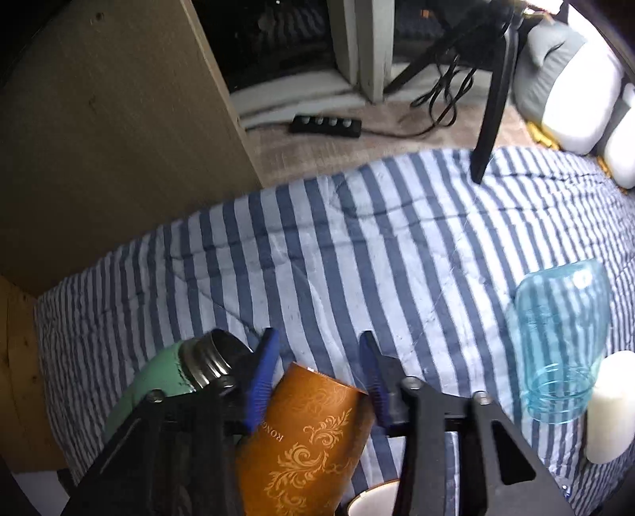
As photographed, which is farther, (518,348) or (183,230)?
(183,230)

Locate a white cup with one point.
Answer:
[611,409]

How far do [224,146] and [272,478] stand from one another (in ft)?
0.562

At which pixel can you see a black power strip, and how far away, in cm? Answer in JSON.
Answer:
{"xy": [326, 125], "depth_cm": 21.0}

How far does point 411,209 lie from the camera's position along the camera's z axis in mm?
167

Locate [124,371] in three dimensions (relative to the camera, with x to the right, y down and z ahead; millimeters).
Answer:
(-183, 95, 161)

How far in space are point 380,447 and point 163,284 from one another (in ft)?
0.674

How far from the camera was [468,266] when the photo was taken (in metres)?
0.153

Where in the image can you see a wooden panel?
(111, 118)

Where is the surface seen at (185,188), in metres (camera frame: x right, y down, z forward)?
(-0.096, -0.058, 0.149)

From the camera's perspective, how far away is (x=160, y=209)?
0.158 metres

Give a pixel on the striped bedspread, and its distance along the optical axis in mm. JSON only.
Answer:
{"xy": [357, 254], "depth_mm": 163}

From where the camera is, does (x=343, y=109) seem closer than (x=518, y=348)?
No

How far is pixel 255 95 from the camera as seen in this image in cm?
21.8

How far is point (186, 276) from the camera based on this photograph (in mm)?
171

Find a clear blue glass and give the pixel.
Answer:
(563, 345)

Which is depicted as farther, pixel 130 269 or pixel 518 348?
pixel 130 269

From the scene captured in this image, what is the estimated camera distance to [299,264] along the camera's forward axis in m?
0.165

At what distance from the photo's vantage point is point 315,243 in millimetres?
167

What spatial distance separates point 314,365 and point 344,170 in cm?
15.2

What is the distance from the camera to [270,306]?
0.161 m

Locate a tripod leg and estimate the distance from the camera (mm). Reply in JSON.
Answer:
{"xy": [492, 106], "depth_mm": 119}

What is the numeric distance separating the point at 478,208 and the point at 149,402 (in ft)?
0.769
